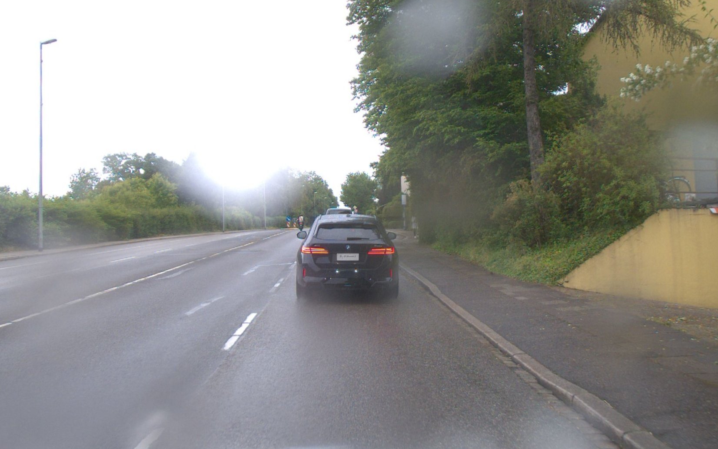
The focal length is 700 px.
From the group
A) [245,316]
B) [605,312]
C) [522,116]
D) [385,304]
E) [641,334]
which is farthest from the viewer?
[522,116]

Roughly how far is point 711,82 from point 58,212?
38059 millimetres

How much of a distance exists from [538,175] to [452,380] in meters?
12.2

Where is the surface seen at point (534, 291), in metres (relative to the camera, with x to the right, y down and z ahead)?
(3.24, 1.19, 13.00)

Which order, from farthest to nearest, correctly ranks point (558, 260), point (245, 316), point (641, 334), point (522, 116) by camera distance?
1. point (522, 116)
2. point (558, 260)
3. point (245, 316)
4. point (641, 334)

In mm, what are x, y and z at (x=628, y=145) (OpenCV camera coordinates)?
(5857, -1638, 15240)

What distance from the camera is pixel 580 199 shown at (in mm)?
17051

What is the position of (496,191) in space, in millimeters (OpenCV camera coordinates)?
(3863, -885, 19628)

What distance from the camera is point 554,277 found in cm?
1455

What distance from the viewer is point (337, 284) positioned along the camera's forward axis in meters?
11.8

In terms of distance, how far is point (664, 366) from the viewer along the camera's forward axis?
21.5ft

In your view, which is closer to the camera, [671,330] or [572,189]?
[671,330]

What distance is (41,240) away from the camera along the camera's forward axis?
38.8 metres

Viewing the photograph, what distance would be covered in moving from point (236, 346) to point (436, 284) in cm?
706

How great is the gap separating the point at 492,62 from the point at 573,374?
557 inches

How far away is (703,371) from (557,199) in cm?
1018

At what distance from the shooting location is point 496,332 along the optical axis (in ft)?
30.0

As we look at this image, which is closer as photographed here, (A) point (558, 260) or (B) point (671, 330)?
(B) point (671, 330)

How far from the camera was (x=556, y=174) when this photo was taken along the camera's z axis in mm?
16408

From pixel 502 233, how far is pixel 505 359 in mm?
12448

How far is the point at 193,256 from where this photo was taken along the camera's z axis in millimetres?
26110

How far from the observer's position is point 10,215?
3557 cm

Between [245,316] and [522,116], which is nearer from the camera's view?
[245,316]
